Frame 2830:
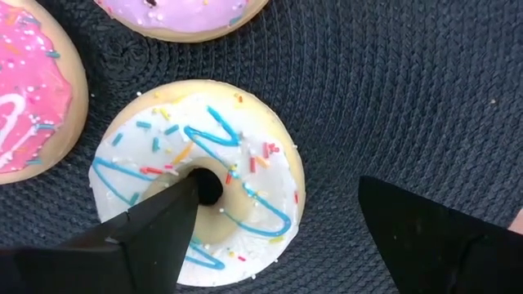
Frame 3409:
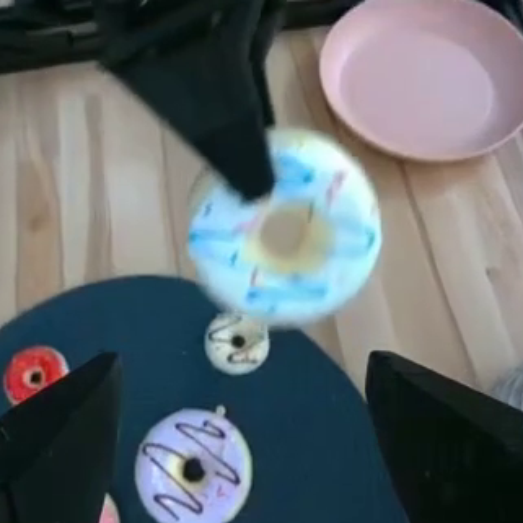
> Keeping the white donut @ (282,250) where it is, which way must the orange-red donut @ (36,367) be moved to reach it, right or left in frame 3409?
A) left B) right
B)
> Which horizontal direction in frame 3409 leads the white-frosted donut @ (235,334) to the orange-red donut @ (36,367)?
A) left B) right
A)
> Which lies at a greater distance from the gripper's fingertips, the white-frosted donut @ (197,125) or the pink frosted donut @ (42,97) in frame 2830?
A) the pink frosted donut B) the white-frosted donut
A)
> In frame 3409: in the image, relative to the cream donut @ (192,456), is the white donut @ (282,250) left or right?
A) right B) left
A)
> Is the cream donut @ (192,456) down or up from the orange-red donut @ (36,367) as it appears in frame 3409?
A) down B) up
A)
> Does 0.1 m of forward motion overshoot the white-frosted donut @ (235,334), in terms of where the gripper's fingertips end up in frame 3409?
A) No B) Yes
A)
